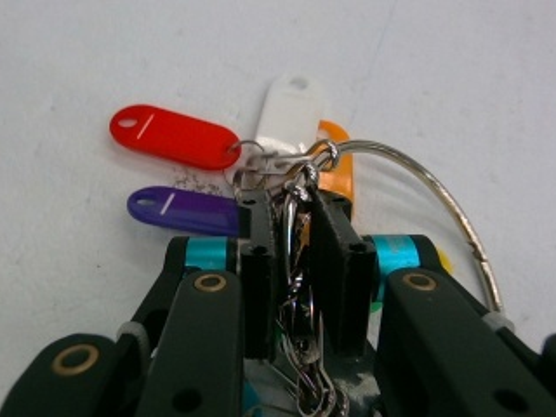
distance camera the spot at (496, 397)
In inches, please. It's about 1.9 in away.
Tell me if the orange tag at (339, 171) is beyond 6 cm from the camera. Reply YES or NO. YES
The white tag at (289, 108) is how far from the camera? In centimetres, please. 14.6 cm.
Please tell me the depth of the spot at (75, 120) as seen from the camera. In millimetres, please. Estimated at 134 mm.
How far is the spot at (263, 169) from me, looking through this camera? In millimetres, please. It's roughly 130 mm from the lens.
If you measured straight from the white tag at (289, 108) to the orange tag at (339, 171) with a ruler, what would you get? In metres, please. Approximately 0.033 m.
